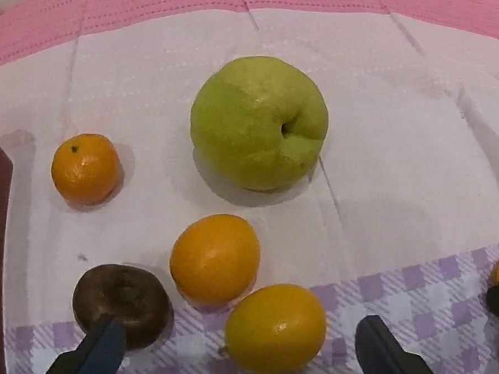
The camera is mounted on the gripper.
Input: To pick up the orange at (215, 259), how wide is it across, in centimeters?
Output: Around 3.8 centimeters
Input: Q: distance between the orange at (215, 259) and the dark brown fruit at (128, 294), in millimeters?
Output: Around 40 millimeters
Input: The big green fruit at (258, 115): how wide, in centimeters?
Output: Around 6.4 centimeters
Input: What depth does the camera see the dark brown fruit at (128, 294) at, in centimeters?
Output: Around 13.4 centimeters
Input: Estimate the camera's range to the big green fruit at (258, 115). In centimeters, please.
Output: Around 13.6 centimeters
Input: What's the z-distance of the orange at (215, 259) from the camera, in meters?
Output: Around 0.132 meters
